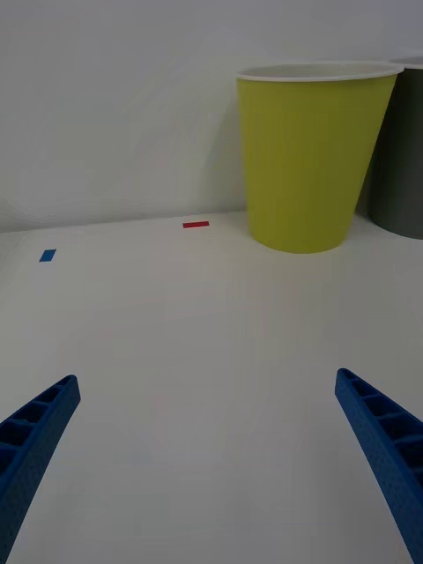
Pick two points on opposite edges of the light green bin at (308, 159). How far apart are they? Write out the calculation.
Physical size ≈ 27.7 cm
Edges: (319, 62), (328, 250)
Size in the image = √((328 - 319)² + (250 - 62)²) = 188 px
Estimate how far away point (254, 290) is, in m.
0.444
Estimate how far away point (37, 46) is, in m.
0.487
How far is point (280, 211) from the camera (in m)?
0.478
